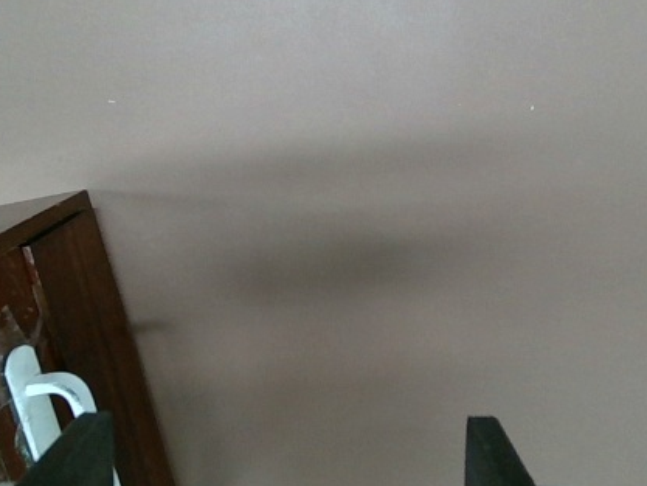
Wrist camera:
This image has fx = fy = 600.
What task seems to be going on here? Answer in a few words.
Possibly reaching to open a cabinet
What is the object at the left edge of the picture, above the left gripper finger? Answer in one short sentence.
It is a dark brown wooden piece of furniture with a white handle on it.
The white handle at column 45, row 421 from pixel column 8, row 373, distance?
1.6 inches.
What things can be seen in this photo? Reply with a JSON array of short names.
["plain wall", "dark brown wooden furniture", "white handle", "black gripper fingers"]
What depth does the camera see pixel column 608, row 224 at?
19.5 inches.
